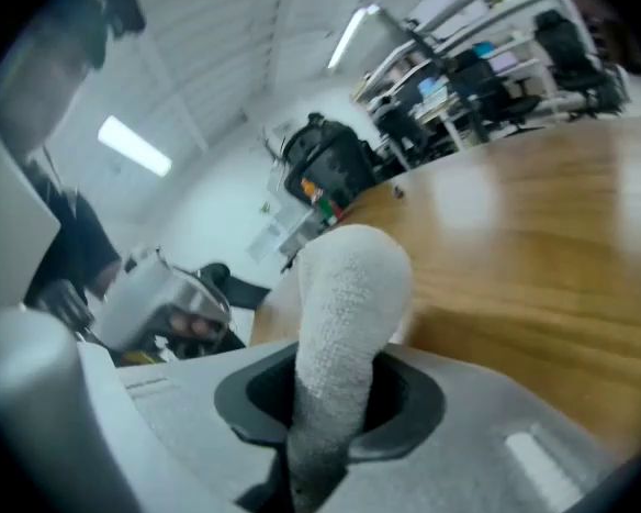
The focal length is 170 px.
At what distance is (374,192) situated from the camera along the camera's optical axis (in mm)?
498

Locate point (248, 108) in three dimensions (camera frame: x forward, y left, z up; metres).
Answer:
(2.218, 1.293, 2.549)

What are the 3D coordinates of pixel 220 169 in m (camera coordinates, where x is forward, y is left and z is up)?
(2.383, 1.684, 1.424)

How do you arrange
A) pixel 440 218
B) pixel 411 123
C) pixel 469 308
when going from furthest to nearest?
pixel 411 123, pixel 440 218, pixel 469 308

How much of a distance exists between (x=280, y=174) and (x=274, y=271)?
4.884 ft

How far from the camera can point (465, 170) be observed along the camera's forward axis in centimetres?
19.6

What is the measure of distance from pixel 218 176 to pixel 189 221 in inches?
34.51

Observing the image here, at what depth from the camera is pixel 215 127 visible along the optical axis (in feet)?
7.137

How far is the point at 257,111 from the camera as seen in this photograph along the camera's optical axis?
226.6 cm

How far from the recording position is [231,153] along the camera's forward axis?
94.10 inches

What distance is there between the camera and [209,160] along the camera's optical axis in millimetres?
2319

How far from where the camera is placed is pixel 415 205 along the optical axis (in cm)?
25.2

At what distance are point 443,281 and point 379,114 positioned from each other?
224.1 cm

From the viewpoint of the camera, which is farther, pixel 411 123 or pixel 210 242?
pixel 210 242

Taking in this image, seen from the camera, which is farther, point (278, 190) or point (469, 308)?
point (278, 190)

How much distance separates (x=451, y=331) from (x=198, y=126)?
331.2cm

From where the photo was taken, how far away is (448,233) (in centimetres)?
16.0
